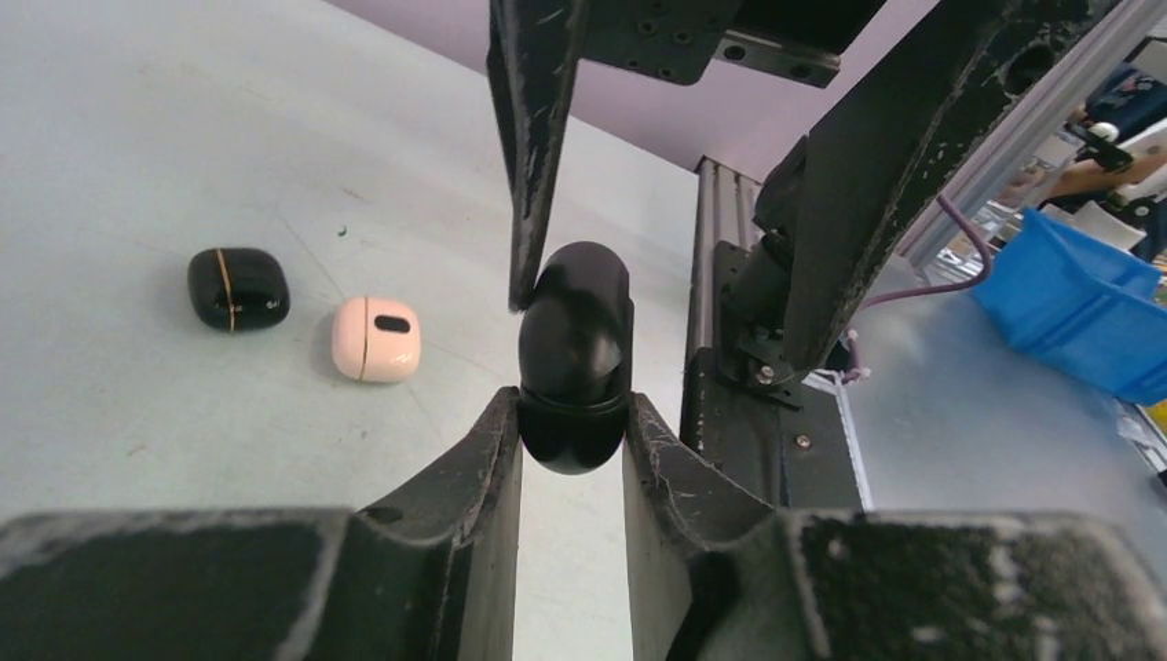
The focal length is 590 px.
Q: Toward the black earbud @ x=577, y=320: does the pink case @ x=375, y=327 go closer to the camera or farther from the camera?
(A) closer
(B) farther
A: A
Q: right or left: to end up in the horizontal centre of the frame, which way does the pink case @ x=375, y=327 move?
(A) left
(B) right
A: B
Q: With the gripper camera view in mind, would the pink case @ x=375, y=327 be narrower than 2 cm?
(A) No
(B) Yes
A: A
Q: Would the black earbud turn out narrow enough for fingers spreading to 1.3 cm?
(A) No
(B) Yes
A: A
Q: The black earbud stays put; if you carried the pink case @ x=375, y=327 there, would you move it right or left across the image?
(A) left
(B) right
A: B
